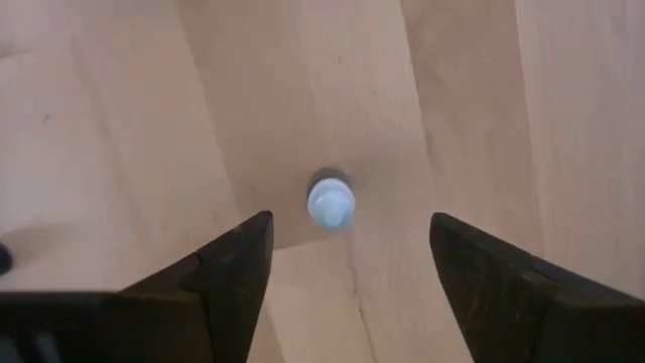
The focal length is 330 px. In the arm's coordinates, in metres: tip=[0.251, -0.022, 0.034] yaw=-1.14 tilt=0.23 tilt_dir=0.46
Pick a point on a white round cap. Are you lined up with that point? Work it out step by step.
White round cap: at (330, 203)
Spot straight below the gripper: (350, 226)
Gap right in the image ≈ -0.008 m
Gap up in the image ≈ 0.009 m
Image right, in the arm's axes = (cos(yaw), sin(yaw)) = (cos(-1.14), sin(-1.14)) = (0.418, -0.909)
Image up, in the arm's axes = (-sin(yaw), cos(yaw)) = (0.909, 0.418)
Move = gap right × image right + gap up × image up = -0.008 × (0.418, -0.909) + 0.009 × (0.909, 0.418) = (0.005, 0.011) m
Target = tip + move = (0.251, -0.022) + (0.005, 0.011) = (0.256, -0.011) m
Length of the move = √(0.005² + 0.011²) = 0.012 m
Lined up (within 0.02 m)? 0.012 < 0.02, so yes
